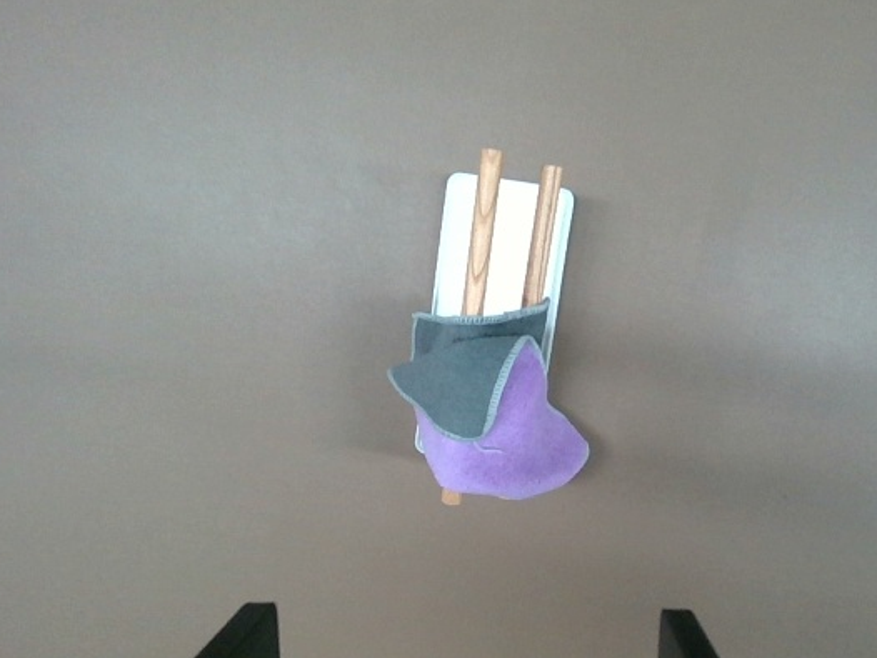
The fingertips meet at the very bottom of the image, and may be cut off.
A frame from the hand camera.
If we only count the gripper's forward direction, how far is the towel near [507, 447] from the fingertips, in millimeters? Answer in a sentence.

The remaining forward travel before the fingers are even with the towel near [507, 447] is 294mm.

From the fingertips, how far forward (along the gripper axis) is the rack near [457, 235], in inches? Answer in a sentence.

The forward offset of the rack near [457, 235] from the gripper's fingertips along the tool axis is 15.5in.

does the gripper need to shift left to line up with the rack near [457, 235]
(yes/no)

yes

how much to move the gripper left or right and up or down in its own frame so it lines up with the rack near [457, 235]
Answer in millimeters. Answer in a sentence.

To line the gripper up with the rack near [457, 235] in its own frame, it should move 36mm left and 166mm up.

